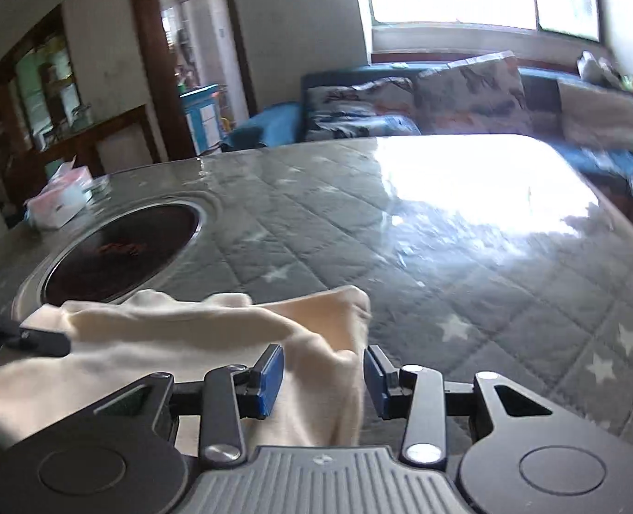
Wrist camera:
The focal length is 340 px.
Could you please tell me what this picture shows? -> A black robotic gripper with blue-tipped fingers is positioned by a cream-coloured cloth on a table with a shiny grey, star-patterned cover.
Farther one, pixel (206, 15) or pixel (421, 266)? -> pixel (206, 15)
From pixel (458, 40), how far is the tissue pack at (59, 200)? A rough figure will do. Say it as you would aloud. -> two hundred sixty-eight centimetres
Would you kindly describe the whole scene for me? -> In the foreground, a black gripper with blue pads faces a crumpled cream cloth on a table covered in glossy grey material with a quilted star pattern. A dark round panel is set into the table, with a pink and white tissue pack near the far left edge. Behind the table are a blue sofa with patterned cushions, a bright window, a doorway and a wooden-framed mirror.
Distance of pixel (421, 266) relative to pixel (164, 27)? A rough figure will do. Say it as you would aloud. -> two hundred eighty-three centimetres
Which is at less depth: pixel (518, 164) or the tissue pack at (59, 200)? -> pixel (518, 164)
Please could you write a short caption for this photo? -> A gripper reaches towards a cream cloth on a table in a living room.
